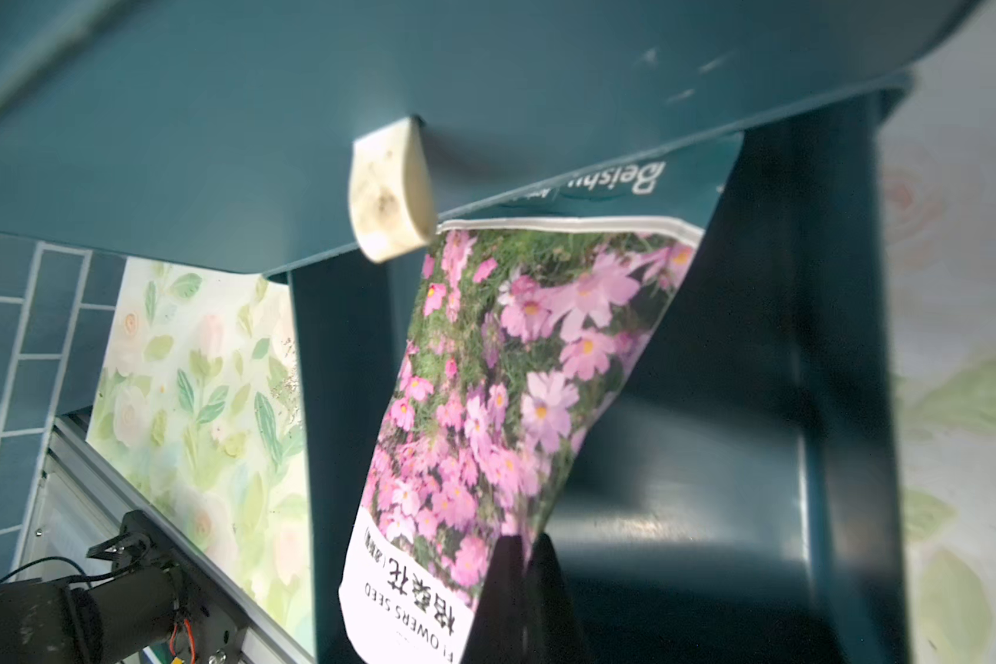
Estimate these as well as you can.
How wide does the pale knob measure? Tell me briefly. Around 1.5 centimetres across.
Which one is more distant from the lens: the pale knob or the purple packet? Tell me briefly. Farther: the purple packet
